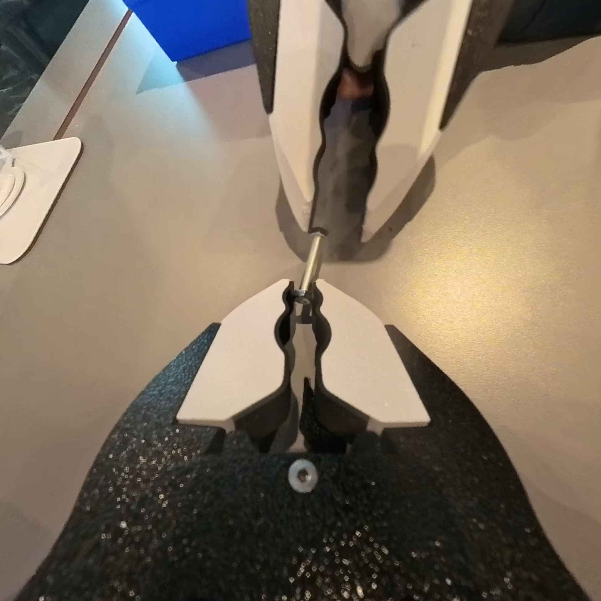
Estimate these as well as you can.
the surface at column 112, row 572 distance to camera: 0.04 m
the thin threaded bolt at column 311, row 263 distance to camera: 0.13 m
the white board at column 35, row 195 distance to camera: 0.29 m
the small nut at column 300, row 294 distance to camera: 0.12 m
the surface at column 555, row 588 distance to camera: 0.04 m
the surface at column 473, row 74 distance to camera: 0.10 m
